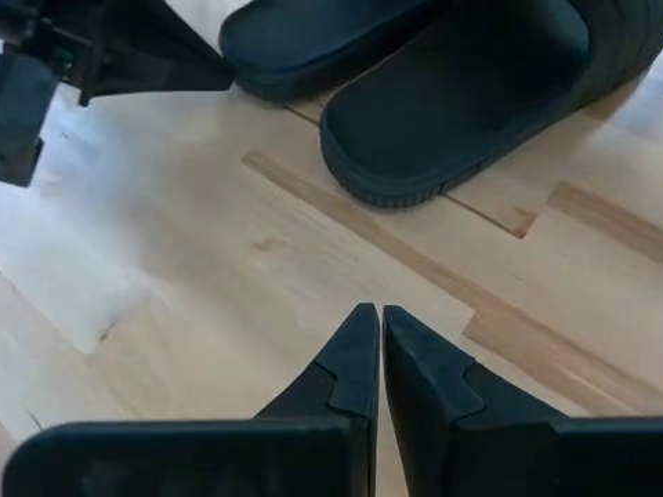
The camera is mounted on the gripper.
Question: What's the camera depth reading for the point at (148, 37)? Use a full sentence.
Answer: Relative to the camera, the point at (148, 37) sits at a depth of 22.8 cm.

Question: Report the depth value at the point at (464, 199). Use a full sentence.
Answer: The depth of the point at (464, 199) is 23.2 cm.

Question: Depth reading at the point at (289, 91)? Use a full sentence.
Answer: Along the camera's viewing axis, the point at (289, 91) is 25.9 cm out.

Question: Does the point at (24, 207) appear deeper in the image than the point at (601, 265)?
Answer: yes

Question: Estimate depth: the point at (496, 269). Use a full sentence.
Answer: The z-distance from the camera to the point at (496, 269) is 21.4 cm.

Question: Estimate how far from the lens the point at (626, 264) is. Use a full sentence.
Answer: The z-distance from the camera to the point at (626, 264) is 20.6 cm.

